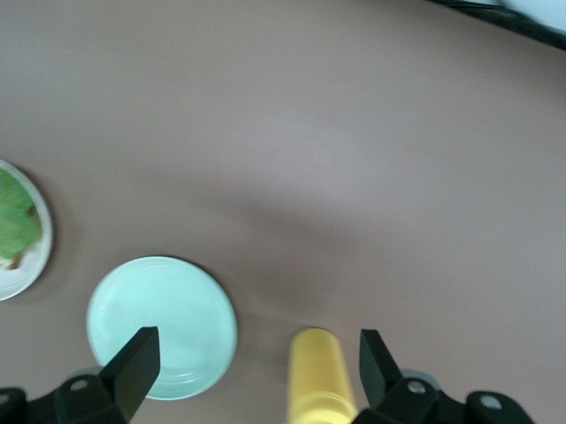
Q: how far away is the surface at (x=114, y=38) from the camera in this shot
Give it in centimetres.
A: 43.8 cm
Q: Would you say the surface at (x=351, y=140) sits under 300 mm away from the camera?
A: Nope
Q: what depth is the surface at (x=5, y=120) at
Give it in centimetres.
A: 45.9 cm
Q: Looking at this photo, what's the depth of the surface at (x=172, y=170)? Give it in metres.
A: 0.452 m
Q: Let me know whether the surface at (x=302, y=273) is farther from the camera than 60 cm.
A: Nope
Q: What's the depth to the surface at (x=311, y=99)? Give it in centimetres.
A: 43.0 cm
